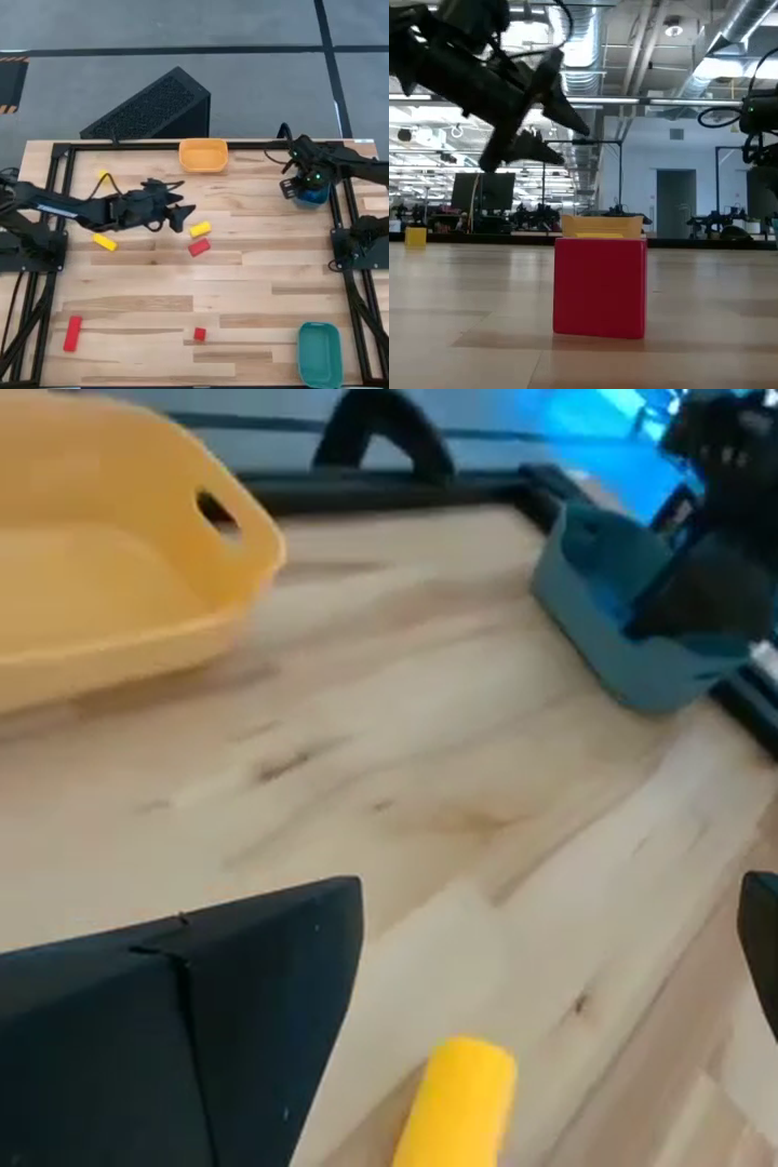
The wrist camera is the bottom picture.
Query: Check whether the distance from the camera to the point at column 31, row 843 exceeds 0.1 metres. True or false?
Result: True
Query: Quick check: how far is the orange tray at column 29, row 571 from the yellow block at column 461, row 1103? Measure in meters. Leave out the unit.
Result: 0.261
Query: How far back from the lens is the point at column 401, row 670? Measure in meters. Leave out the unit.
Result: 0.371
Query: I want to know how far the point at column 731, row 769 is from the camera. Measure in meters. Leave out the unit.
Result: 0.454
